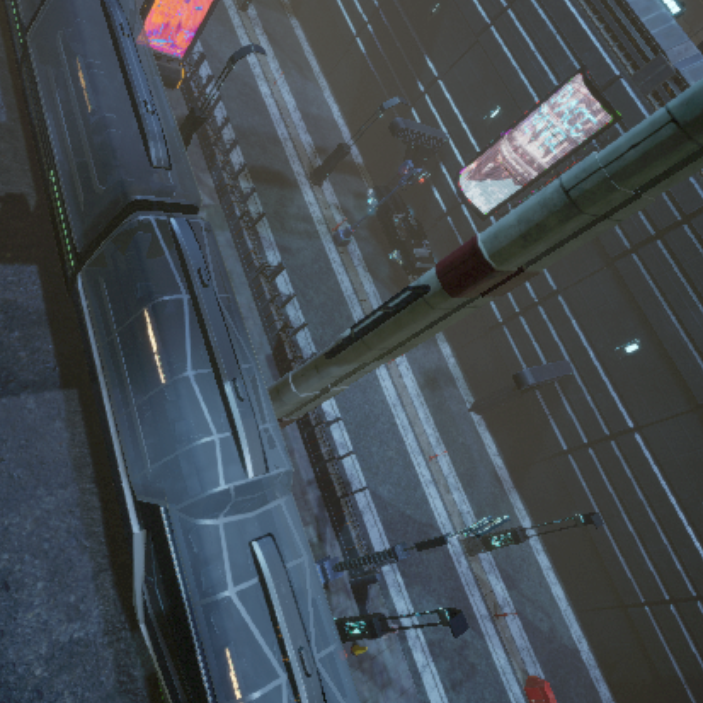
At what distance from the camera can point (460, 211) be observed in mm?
25816

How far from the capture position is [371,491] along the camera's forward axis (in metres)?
19.9

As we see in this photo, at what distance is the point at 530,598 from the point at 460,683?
546 cm

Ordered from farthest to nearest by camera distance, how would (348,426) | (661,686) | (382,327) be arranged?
(661,686) > (348,426) > (382,327)

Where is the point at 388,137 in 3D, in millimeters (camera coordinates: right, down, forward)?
(1947, -11548, 28545)

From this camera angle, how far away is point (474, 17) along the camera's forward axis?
79.7ft

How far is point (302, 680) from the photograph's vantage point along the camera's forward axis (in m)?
10.6

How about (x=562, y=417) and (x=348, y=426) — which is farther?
(x=562, y=417)

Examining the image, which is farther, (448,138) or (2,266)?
(448,138)

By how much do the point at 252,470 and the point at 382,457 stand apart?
1036 centimetres

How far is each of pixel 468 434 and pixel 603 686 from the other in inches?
426

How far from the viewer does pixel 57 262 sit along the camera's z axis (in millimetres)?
16786

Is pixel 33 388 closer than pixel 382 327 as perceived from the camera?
No

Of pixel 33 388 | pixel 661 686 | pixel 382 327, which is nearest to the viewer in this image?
pixel 382 327

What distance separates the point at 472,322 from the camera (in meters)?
26.2

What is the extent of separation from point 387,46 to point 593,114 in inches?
473

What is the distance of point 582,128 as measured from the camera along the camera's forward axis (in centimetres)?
2168

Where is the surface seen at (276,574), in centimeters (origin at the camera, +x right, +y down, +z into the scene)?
(-152, 438, 1108)

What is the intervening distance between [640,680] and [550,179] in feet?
65.4

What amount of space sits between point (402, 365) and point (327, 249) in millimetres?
6146

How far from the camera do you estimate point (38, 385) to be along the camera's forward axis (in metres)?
15.0

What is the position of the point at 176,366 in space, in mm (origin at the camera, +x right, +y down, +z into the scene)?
(-3908, 304, 11884)

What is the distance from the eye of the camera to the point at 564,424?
23.5 m
